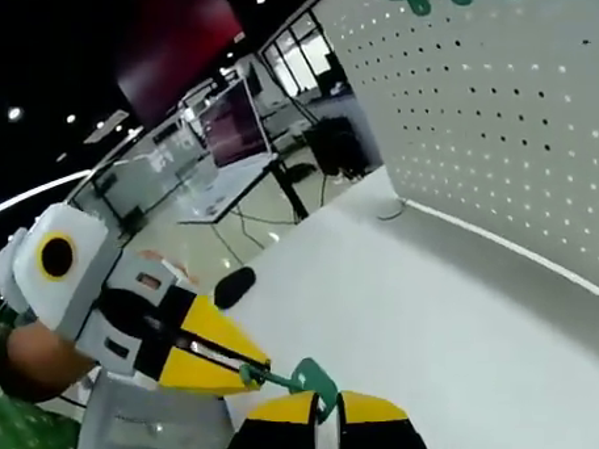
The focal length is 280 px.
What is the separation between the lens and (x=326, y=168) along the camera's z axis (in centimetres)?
285.0

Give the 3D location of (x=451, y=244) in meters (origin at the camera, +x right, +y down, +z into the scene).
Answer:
(0.211, 0.024, 0.346)

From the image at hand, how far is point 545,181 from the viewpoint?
191 millimetres

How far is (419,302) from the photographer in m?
0.302

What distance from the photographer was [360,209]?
0.541 meters

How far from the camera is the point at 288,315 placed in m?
0.399

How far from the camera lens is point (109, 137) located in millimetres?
5001

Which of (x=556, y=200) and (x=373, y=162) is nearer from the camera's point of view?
(x=556, y=200)

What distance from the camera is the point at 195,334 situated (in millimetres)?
136

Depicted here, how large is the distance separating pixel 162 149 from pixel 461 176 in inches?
270.21

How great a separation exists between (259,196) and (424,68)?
3.485 metres

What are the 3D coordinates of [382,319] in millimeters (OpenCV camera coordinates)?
(100, 114, 311)

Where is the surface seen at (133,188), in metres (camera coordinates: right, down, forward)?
(-3.850, -0.955, 5.596)

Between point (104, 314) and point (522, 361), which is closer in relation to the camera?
point (104, 314)

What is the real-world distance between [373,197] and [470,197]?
0.248 metres

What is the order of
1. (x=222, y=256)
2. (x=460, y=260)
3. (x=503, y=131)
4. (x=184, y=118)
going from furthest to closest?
1. (x=184, y=118)
2. (x=222, y=256)
3. (x=460, y=260)
4. (x=503, y=131)

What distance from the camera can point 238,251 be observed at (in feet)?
8.802

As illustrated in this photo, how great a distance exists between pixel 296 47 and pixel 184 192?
419.7 cm

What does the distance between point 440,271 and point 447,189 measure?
11.9 centimetres

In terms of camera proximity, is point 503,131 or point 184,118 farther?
point 184,118

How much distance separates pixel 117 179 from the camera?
5.329 m

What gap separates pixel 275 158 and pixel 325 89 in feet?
7.566

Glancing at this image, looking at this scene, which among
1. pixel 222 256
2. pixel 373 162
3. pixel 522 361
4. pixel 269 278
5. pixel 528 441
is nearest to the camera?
pixel 528 441
